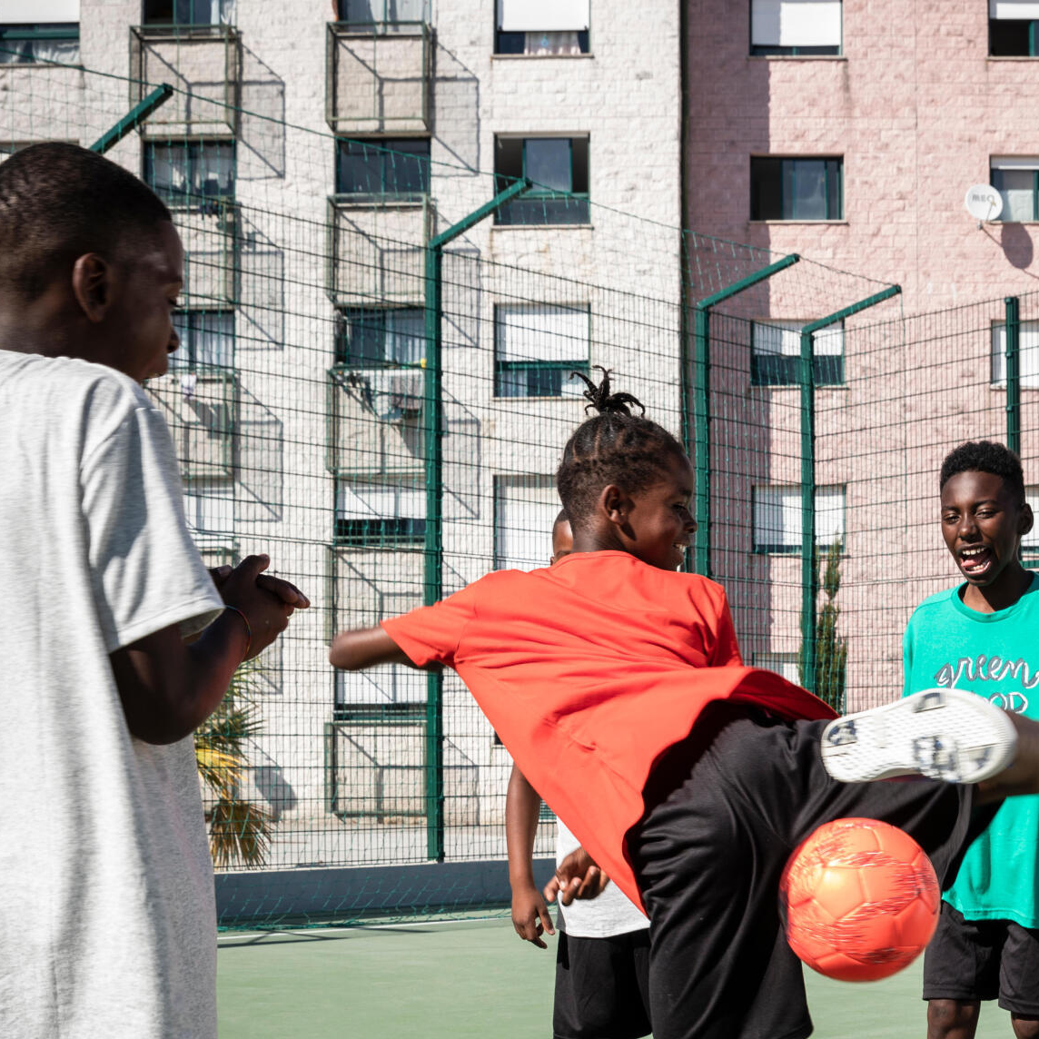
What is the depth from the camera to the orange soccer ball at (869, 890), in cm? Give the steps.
Opposite edges: (859, 818), (859, 981)
True size parallel to the image plane ≈ 25.1 cm
Size in pixels = 981 - 818 = 163 px
Focal length ≈ 1560 px
Depth = focal length * true size / size in pixels = 1560 * 25.1 / 163 = 240.2 cm
